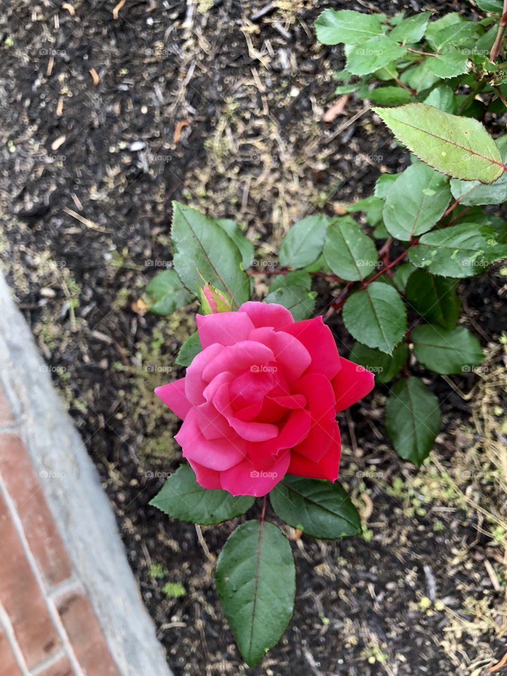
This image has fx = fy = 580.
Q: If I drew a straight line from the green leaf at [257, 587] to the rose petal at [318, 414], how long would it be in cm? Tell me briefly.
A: That's roughly 11.5cm.
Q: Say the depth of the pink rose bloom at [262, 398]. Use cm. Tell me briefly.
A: The pink rose bloom at [262, 398] sits about 23.1cm away.
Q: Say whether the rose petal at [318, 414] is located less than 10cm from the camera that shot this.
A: no
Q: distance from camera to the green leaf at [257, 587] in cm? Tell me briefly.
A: Depth: 29.6cm.
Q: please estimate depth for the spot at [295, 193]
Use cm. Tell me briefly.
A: About 43.7cm.
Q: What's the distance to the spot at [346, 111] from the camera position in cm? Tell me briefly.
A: It's 42.6cm away.
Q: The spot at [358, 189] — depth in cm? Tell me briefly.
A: Estimated at 42.5cm.
